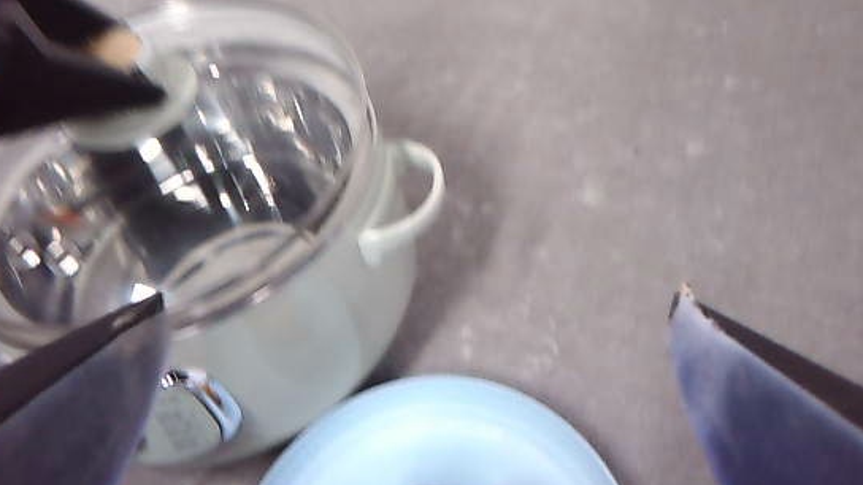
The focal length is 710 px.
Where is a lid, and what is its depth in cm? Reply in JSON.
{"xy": [203, 195], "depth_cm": 49.7}
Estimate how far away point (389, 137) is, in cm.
59.5
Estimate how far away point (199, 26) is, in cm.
45.7
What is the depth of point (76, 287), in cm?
41.7
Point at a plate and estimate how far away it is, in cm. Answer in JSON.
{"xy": [460, 438], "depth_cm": 39.9}
